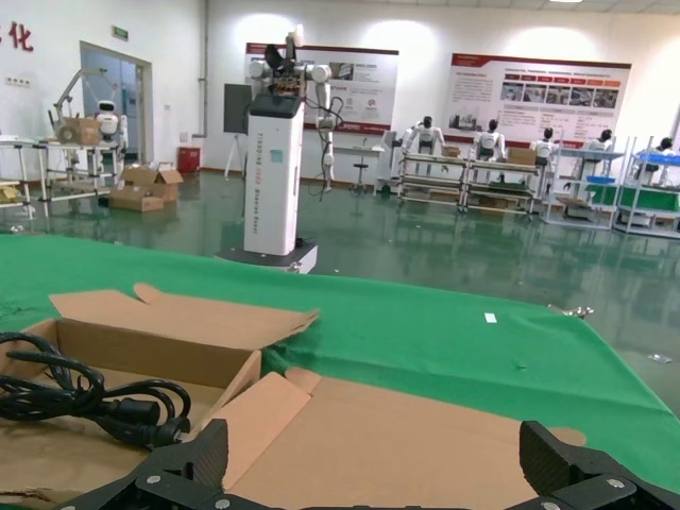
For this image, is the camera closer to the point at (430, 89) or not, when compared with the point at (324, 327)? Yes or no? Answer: No.
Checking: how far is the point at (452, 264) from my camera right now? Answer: 3.65 metres.
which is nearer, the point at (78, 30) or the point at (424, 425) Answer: The point at (424, 425).
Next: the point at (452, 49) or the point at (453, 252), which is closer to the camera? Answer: The point at (453, 252).
